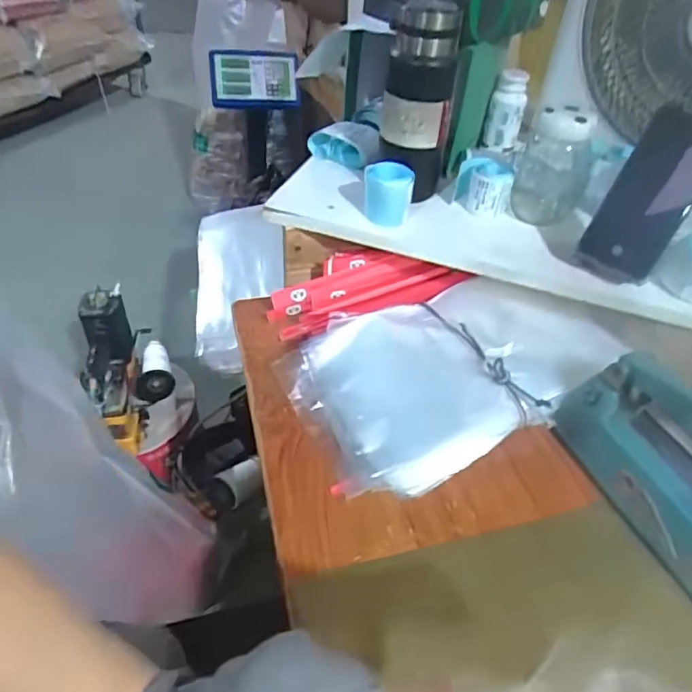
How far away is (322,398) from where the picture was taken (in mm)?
577

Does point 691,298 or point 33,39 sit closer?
point 691,298

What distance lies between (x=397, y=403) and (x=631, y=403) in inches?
8.67

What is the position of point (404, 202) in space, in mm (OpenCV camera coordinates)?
(67, -164, 620)

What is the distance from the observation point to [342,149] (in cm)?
74.2

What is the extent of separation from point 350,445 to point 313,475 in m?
0.05

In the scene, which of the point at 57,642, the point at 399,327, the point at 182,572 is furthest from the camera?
the point at 182,572

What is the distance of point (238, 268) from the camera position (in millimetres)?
1102

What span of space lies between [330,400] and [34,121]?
1994 mm

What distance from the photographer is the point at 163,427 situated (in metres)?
1.05

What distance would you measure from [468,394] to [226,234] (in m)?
0.76

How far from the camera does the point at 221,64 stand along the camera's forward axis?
1.40 meters

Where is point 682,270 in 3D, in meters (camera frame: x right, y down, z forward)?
(0.349, -0.079, 0.562)

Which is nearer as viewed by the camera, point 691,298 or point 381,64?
point 691,298

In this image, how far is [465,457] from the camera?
1.749 ft

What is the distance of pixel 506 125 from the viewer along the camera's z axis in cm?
75.3

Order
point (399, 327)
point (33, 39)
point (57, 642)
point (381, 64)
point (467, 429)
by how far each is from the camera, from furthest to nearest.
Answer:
point (33, 39) > point (381, 64) > point (399, 327) > point (467, 429) > point (57, 642)

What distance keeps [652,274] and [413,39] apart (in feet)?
1.16

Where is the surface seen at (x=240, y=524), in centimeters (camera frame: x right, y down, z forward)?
(-20.7, 34.9, 106.1)

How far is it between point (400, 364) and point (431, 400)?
56mm

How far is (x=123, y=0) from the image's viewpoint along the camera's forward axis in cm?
195.1

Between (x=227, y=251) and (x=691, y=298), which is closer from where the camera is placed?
(x=691, y=298)

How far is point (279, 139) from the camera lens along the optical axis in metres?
1.80
